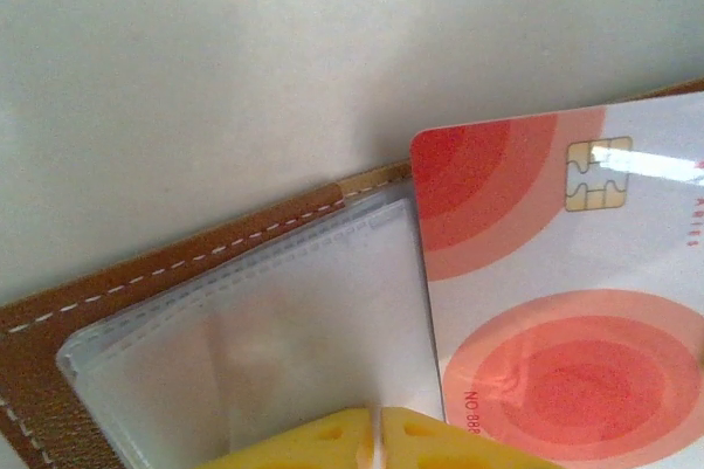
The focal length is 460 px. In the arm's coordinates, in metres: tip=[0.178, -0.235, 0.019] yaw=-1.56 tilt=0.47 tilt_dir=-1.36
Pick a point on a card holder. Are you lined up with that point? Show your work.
Card holder: pixel (59, 330)
Going straight down, the gripper lands at: (356, 410)
Error right in the picture ≈ -0.048 m
Error up in the picture ≈ 0.035 m
Picture right, in the arm's axes = (cos(yaw), sin(yaw)) = (cos(-1.56), sin(-1.56)) = (0.011, -1.000)
Picture up, in the arm's axes = (-sin(yaw), cos(yaw)) = (1.000, 0.011)
Move = error right × picture right + error up × picture up = -0.048 × (0.011, -1.000) + 0.035 × (1.000, 0.011) = (0.034, 0.048) m
Goal = tip + move = (0.178, -0.235) + (0.034, 0.048) = (0.212, -0.187) m
Distance to move = √(0.034² + 0.048²) = 0.059 m
Lined up (within 0.02 m)? 0.059 ≥ 0.02, so no
